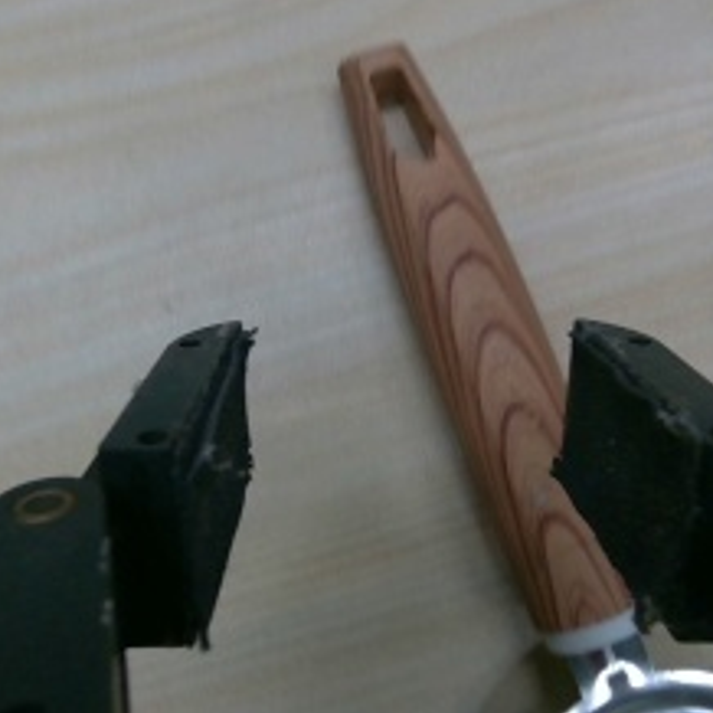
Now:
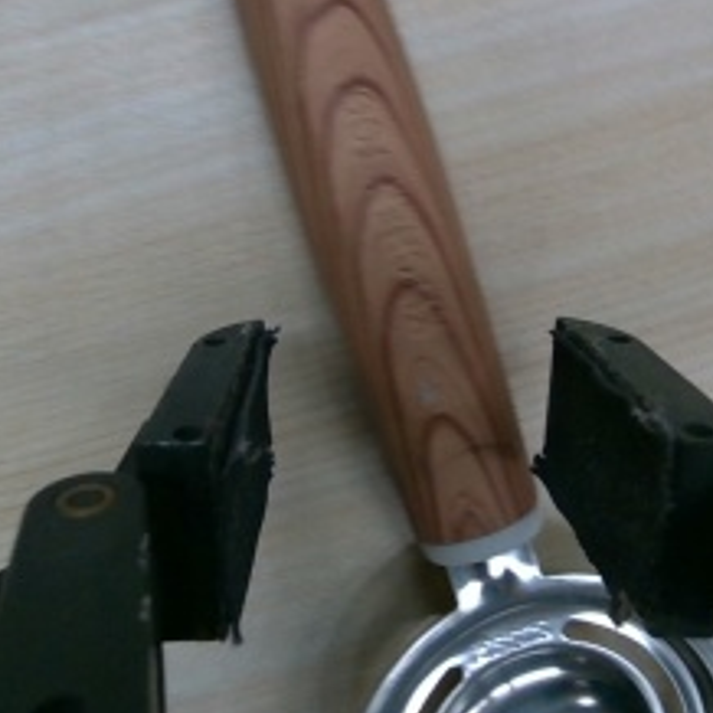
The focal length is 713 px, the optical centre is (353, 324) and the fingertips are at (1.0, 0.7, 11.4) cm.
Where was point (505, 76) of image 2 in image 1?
[580, 248]
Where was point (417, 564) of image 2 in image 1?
[542, 665]
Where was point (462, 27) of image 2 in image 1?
[544, 214]
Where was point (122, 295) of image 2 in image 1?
[284, 428]
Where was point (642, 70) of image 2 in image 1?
[688, 239]
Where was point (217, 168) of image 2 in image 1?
[359, 324]
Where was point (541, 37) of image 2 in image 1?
[605, 219]
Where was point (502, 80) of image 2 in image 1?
[578, 251]
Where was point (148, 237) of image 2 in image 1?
[305, 379]
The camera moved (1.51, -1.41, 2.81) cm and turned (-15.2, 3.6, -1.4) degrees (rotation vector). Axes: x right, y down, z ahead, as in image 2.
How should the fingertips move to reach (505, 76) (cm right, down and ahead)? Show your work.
In image 1: (580, 248)
Lens distortion: small
Corrected for the turn = (580, 248) rotated by (15.2, -3.6, 1.4) degrees = (549, 55)
Disparity in x = 549 − 505 = 44 px
Pixels from centre = 549 − 353 = 196 px
Depth = (focal length × move right − pixels from centre × move ahead) ÷ disparity = (713 × 1.51 − 196 × 2.81) ÷ 44 = (1076.63 − 550.76) ÷ 44 = 525.87 ÷ 44 = 12.0 cm
Right of the camera = (x − centre x) × depth ÷ focal length = (505 − 353) × 12.0 ÷ 713 = 2.6 cm
Down from the camera = (y − centre y) × depth ÷ focal length = (76 − 324) × 12.0 ÷ 713 = -4.2 cm
Offset = (right, down, depth) − fingertips = (2.6, -4.2, 12.0) − (1.0, 0.7, 11.4) = (1.6, -4.9, 0.6) cm
If I closed now, would that point be between the fingertips? no
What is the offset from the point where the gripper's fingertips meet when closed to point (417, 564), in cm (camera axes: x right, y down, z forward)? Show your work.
In image 1: (542, 665)
Lens distortion: small
Corrected for the turn = (542, 665) rotated by (15.2, -3.6, 1.4) degrees = (476, 455)
Disparity in y = 455 − 564 = -109 px
Pixels from centre = 455 − 324 = 131 px
Depth = (focal length × move down − pixels from centre × move ahead) ÷ disparity = (713 × (-1.41) − 131 × 2.81) ÷ (-109) = (-1005.33 − 368.11) ÷ (-109) = -1373.44 ÷ (-109) = 12.6 cm
Right of the camera = (x − centre x) × depth ÷ focal length = (417 − 353) × 12.6 ÷ 713 = 1.1 cm
Down from the camera = (y − centre y) × depth ÷ focal length = (564 − 324) × 12.6 ÷ 713 = 4.2 cm
Offset = (right, down, depth) − fingertips = (1.1, 4.2, 12.6) − (1.0, 0.7, 11.4) = (0.1, 3.5, 1.2) cm
If I closed now, would that point be between the fingertips? no
